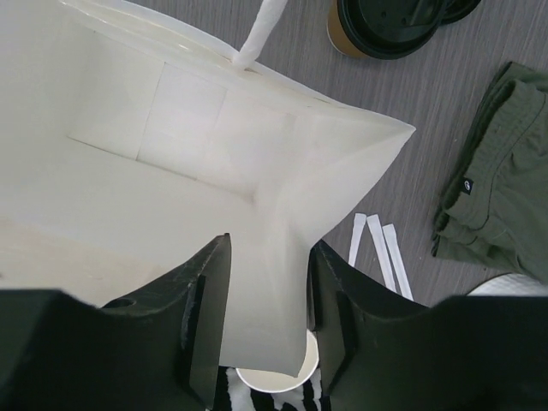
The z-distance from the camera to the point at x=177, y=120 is 34.6 centimetres.
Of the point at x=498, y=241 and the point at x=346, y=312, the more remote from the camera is the point at x=498, y=241.
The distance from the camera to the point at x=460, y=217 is 37.4 centimetres.
